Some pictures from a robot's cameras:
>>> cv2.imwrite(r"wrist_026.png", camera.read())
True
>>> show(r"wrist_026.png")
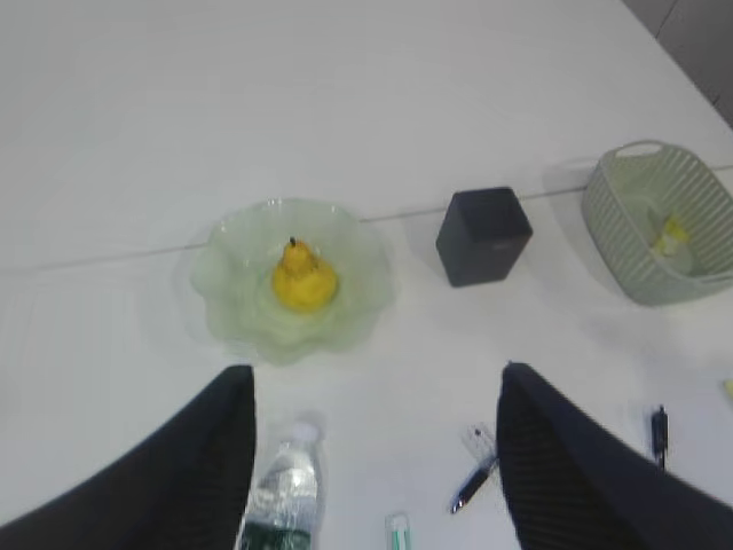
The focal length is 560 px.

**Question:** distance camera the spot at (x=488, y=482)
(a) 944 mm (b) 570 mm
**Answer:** b

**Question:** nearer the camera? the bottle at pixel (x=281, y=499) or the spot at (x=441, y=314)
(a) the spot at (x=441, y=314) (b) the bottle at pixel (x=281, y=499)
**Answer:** b

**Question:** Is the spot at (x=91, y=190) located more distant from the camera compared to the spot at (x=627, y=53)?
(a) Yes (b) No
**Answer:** b

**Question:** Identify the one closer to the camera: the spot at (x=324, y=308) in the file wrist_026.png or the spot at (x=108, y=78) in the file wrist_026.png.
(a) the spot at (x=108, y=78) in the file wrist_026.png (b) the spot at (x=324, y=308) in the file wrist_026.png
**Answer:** b

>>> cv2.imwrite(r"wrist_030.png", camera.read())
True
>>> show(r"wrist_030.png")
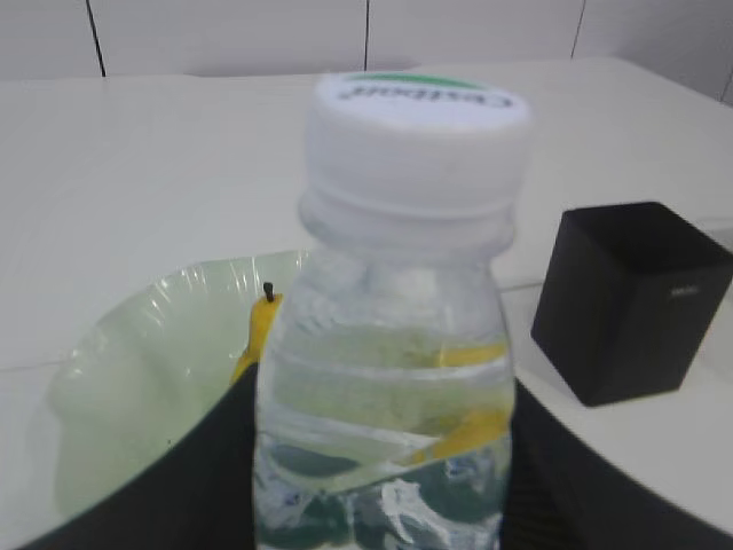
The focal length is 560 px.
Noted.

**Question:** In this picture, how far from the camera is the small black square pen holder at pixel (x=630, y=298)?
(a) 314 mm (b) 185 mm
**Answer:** a

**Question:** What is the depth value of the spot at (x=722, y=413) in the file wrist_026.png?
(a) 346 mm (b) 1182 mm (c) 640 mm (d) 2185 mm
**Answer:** c

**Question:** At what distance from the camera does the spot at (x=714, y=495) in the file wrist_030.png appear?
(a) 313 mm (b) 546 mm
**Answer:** a

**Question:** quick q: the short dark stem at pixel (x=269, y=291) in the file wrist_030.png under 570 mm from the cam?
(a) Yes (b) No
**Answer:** a

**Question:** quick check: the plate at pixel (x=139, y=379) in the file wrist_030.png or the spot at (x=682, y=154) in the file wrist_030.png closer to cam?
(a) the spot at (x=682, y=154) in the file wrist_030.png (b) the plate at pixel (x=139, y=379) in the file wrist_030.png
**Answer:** b

